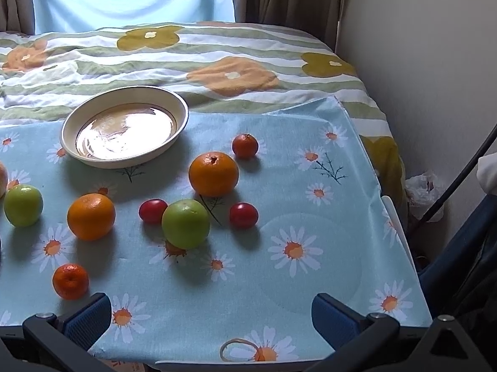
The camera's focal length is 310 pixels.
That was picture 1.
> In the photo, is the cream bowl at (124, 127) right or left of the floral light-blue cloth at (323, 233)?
left
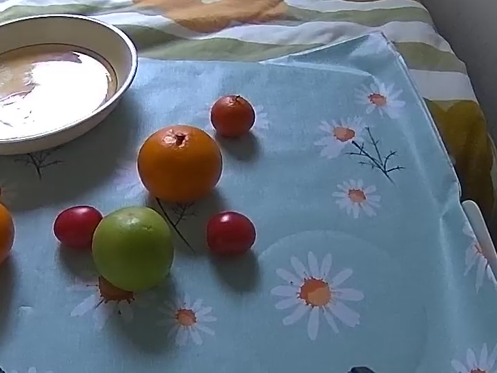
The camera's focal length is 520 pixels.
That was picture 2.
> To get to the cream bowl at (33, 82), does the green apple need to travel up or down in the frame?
up
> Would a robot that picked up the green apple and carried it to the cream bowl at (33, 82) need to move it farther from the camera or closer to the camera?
farther
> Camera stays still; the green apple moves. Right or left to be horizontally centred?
right
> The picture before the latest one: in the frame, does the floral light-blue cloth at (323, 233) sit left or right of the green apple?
right
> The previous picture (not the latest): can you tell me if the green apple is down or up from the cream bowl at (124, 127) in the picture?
down
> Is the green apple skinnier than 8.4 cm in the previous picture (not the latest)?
yes
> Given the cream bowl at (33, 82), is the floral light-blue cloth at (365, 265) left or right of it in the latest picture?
right
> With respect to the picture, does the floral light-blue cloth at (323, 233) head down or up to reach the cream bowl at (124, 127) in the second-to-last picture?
up
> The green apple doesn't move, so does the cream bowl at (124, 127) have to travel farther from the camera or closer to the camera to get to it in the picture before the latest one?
closer
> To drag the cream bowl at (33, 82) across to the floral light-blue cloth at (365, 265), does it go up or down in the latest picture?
down
